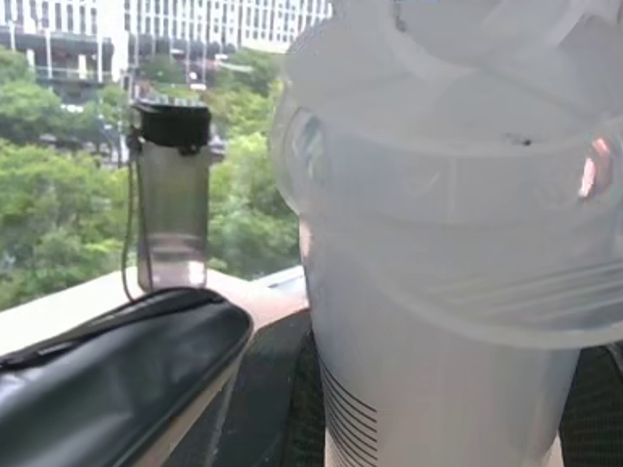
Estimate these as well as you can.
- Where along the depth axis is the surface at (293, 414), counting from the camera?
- 7.0 centimeters
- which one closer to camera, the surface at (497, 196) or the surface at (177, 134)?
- The surface at (497, 196)
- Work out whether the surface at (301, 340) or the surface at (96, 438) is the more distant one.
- The surface at (96, 438)
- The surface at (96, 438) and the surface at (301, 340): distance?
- 34.7 centimeters
